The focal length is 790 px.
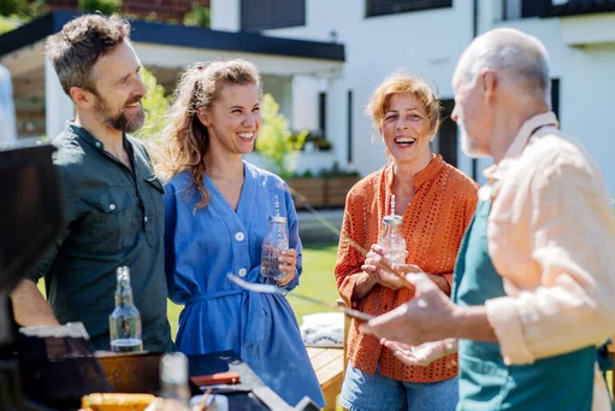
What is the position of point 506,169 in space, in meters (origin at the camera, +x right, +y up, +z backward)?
(0.52, 0.09, -2.06)

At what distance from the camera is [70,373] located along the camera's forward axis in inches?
87.9

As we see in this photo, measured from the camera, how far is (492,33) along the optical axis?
6.85 ft

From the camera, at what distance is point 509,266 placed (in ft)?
6.60

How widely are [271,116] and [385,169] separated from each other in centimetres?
1260

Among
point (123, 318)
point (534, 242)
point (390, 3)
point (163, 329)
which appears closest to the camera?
point (534, 242)

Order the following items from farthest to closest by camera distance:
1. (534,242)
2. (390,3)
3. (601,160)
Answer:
(390,3), (601,160), (534,242)

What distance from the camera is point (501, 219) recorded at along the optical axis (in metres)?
2.01

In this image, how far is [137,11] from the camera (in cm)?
3324

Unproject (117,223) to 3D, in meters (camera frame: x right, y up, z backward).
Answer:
(-0.68, -0.06, -2.84)

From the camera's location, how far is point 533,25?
15445mm

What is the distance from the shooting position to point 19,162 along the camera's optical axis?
155 centimetres

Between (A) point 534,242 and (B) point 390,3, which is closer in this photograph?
(A) point 534,242

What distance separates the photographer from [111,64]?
2.89 meters

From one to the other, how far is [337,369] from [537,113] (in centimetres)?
304

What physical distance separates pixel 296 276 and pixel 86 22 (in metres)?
1.33

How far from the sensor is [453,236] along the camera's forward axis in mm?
3336

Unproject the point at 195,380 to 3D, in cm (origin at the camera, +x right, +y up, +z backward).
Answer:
(-35, -55, -250)

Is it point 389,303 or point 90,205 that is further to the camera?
point 389,303

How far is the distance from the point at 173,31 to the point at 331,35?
5392 mm

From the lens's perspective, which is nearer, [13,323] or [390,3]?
[13,323]

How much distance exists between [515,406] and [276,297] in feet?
4.84

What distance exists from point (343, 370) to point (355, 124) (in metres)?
14.5
